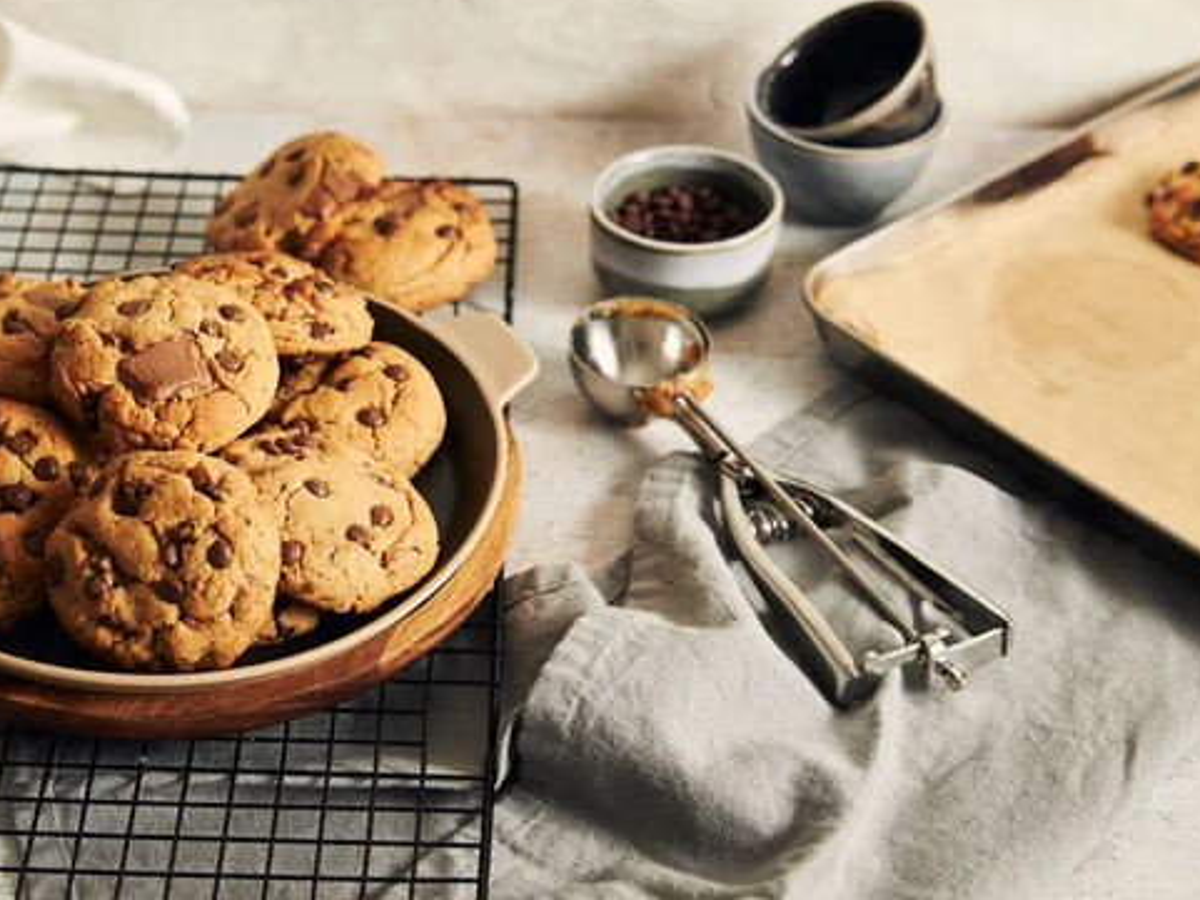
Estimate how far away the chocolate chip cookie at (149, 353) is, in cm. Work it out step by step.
Endpoints: (49, 364), (279, 364)
True size: about 8.1 cm
Size in pixels = 279 - 49 = 230 px
Focal length: about 2340 px
Depth = focal length * true size / size in pixels = 2340 * 8.1 / 230 = 82.4 cm
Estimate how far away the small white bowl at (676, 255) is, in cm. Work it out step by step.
Endpoints: (589, 232), (781, 232)
True size: about 8.1 cm
Size in pixels = 781 - 589 = 192 px
Depth = focal length * true size / size in pixels = 2340 * 8.1 / 192 = 98.7 cm
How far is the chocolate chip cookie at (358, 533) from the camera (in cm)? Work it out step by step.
Endpoints: (279, 536), (439, 536)
True size: about 5.5 cm
Size in pixels = 439 - 279 = 160 px
Depth = focal length * true size / size in pixels = 2340 * 5.5 / 160 = 80.4 cm
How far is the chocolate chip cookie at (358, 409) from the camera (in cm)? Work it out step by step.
Endpoints: (285, 365), (446, 430)
True size: about 6.4 cm
Size in pixels = sqrt((446 - 285)^2 + (430 - 365)^2) = 174 px
Depth = focal length * true size / size in pixels = 2340 * 6.4 / 174 = 86.1 cm
